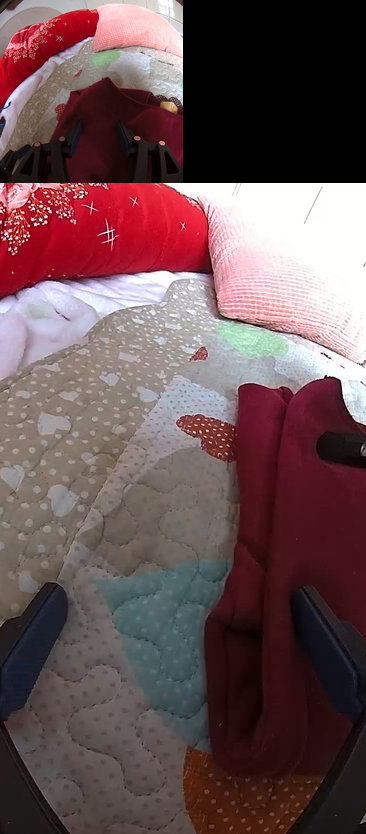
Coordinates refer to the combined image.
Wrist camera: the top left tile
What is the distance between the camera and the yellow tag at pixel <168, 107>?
About 10.7 centimetres.
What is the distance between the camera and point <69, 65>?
About 27.0 centimetres.
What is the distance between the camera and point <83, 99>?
About 13.9 centimetres.
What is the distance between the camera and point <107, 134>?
About 10.1 centimetres.
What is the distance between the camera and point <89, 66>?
About 24.1 centimetres.
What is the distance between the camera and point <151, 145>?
About 5.5 centimetres.
